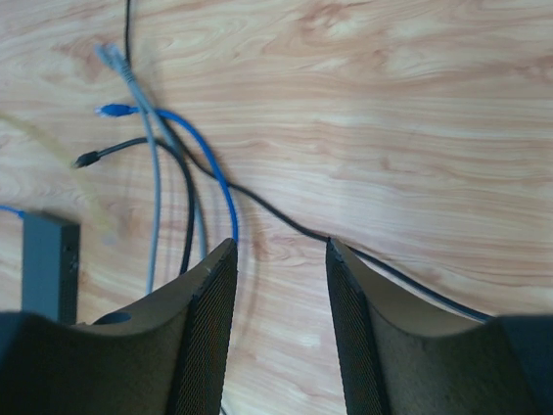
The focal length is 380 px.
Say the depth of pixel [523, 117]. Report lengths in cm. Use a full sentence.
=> Seen from the camera, pixel [523, 117] lies at a depth of 22.0 cm.
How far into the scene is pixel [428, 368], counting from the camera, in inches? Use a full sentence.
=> In this image, the depth of pixel [428, 368] is roughly 1.9 in.
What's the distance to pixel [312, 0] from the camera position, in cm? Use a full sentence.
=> The z-distance from the camera to pixel [312, 0] is 29.1 cm.
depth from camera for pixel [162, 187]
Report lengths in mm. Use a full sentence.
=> Pixel [162, 187] is at a depth of 398 mm.
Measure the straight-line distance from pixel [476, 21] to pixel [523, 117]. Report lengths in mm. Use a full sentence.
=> The actual distance between pixel [476, 21] and pixel [523, 117] is close to 68 mm.
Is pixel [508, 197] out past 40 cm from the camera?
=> no
